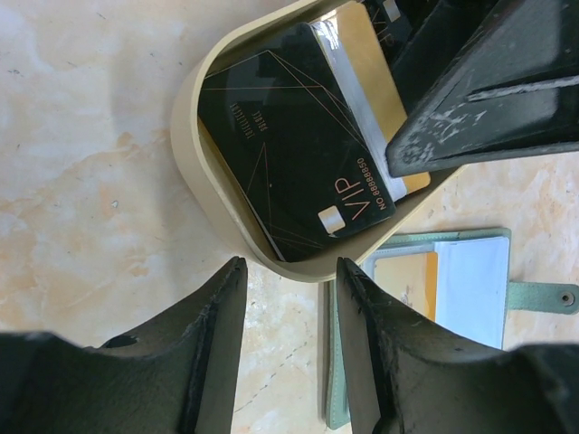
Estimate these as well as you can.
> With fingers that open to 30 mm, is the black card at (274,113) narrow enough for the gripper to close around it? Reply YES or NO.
NO.
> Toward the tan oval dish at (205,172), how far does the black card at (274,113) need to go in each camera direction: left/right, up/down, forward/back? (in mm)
22 to the left, 27 down, 28 back
